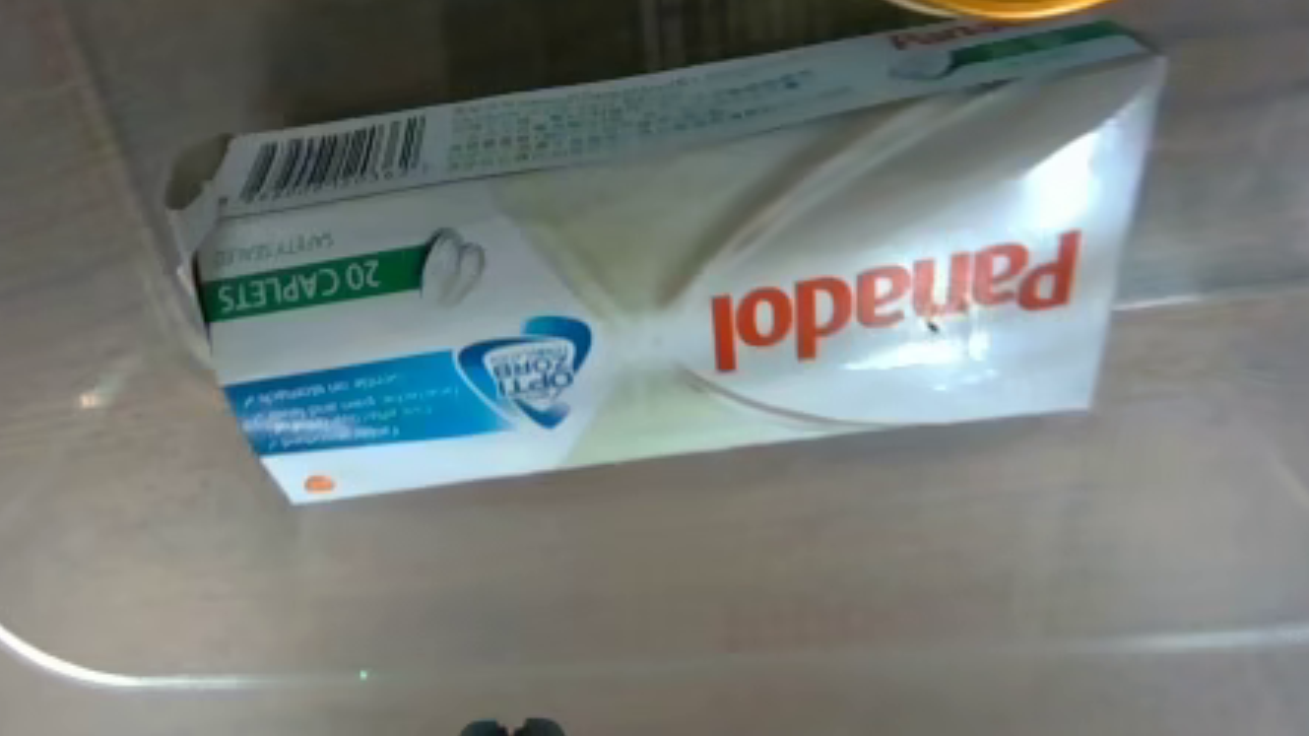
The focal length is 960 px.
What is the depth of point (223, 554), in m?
0.206
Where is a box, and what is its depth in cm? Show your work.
Location: (766, 249)
Endpoints: (201, 315), (1134, 202)
Apparent size = √((1134 - 201)² + (315 - 202)²) = 940 px
Physical size ≈ 12.3 cm
Depth = focal length × physical size / apparent size = 960 × 12.3 / 940 = 12.6 cm
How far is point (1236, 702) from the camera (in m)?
0.207
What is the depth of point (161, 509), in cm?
20.1
